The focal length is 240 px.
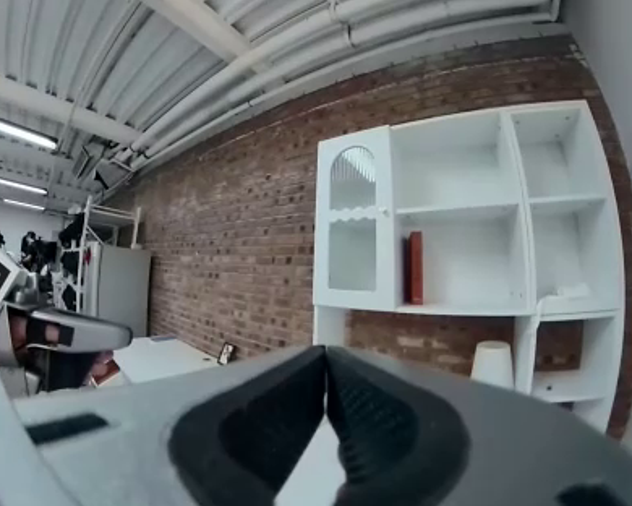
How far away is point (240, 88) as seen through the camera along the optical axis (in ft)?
4.530

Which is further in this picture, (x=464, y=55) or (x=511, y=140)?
(x=464, y=55)

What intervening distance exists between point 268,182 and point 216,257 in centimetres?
66.5

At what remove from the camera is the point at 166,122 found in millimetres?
1669

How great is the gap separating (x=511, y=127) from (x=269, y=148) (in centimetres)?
139.9

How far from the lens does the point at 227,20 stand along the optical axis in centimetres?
114.6

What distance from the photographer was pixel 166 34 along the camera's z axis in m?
1.197

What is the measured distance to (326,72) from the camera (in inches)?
48.48

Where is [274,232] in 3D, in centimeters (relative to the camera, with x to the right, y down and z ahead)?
(-24.8, -11.9, 145.5)

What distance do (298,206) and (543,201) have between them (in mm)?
1147

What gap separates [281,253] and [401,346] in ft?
2.652

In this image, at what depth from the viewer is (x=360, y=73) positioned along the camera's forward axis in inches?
49.19

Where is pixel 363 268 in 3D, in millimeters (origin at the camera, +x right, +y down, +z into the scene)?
(163, 54, 831)

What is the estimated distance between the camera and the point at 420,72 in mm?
1054

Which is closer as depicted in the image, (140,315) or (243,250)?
(243,250)

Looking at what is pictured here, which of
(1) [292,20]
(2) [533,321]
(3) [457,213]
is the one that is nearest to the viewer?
(2) [533,321]

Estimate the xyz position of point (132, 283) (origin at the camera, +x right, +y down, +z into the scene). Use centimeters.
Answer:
(-173.3, 30.9, 205.2)

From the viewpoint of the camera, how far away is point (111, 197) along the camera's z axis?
3555 millimetres

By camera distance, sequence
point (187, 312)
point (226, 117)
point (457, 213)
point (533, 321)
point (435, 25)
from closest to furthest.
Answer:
point (533, 321)
point (457, 213)
point (435, 25)
point (226, 117)
point (187, 312)

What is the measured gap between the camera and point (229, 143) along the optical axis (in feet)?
5.988

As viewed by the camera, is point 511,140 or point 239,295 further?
point 239,295

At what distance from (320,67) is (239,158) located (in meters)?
0.873

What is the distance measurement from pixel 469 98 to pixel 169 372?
7.287 feet
